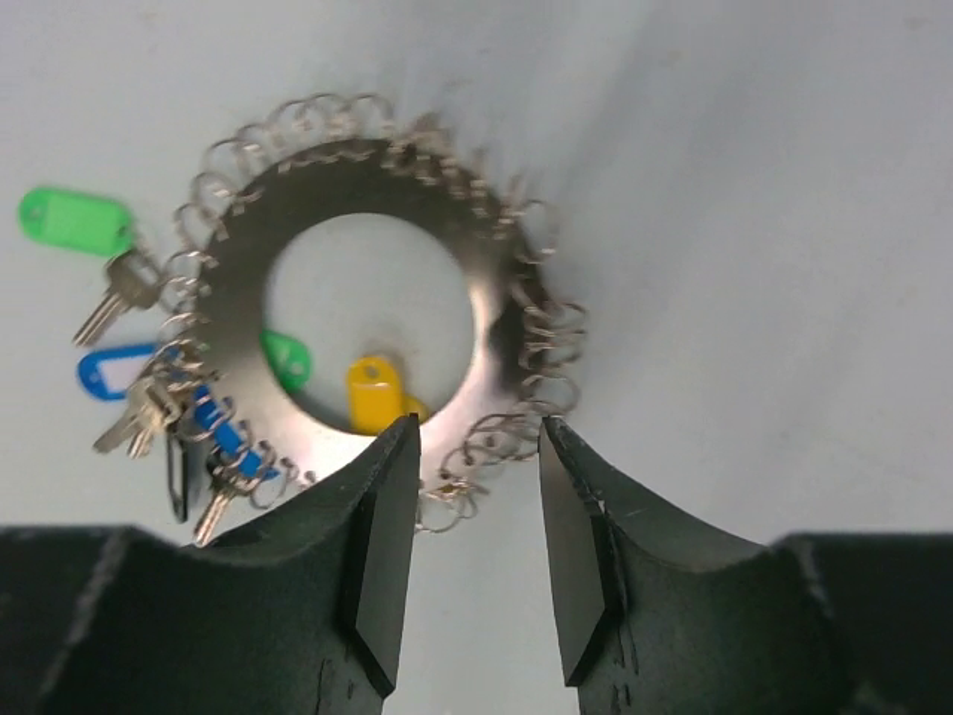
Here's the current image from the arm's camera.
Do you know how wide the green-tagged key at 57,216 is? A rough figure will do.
2cm
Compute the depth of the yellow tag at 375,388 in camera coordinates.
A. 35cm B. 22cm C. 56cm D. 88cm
B.
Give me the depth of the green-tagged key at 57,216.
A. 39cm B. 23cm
B.
